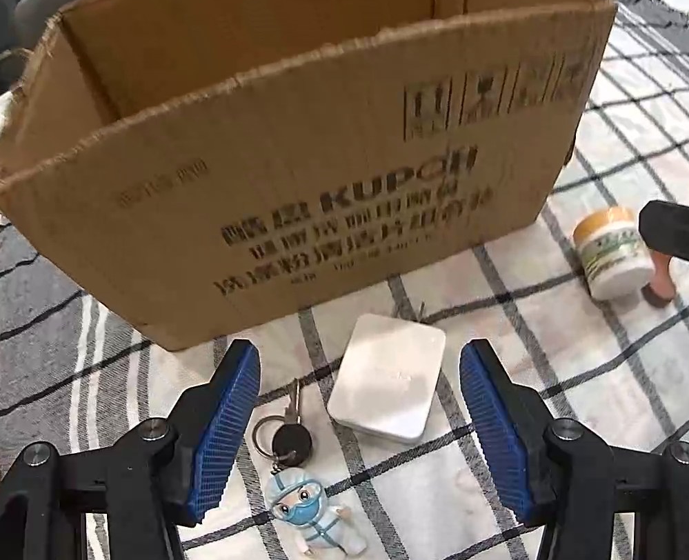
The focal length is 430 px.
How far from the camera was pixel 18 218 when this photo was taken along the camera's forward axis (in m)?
0.106

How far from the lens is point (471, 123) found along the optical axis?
13.7 cm

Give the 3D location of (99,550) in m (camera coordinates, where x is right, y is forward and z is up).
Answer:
(-0.137, 0.172, -0.155)

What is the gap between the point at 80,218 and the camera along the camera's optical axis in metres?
0.117

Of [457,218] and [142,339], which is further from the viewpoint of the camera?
[142,339]

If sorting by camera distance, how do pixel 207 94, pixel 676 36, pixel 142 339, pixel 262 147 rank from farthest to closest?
pixel 676 36, pixel 142 339, pixel 262 147, pixel 207 94

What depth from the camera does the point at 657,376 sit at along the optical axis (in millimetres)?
183

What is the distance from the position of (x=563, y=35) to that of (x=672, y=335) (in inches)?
7.19

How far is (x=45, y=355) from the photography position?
0.762 ft

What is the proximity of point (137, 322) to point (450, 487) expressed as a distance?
16.4 cm

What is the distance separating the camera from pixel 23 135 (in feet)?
0.390

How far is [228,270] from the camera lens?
0.555 feet

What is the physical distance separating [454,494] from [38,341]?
0.275 metres

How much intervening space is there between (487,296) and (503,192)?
5.9 centimetres

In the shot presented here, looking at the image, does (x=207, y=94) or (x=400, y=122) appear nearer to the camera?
(x=207, y=94)

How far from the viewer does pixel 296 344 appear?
22.1cm

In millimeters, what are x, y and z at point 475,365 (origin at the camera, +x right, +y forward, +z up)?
(34, 105, -23)

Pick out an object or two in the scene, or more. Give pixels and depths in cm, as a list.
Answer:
- yellow lid (605, 221): 19.0 cm
- open cardboard box (296, 158): 12.7 cm
- flat white case (389, 379): 18.5 cm
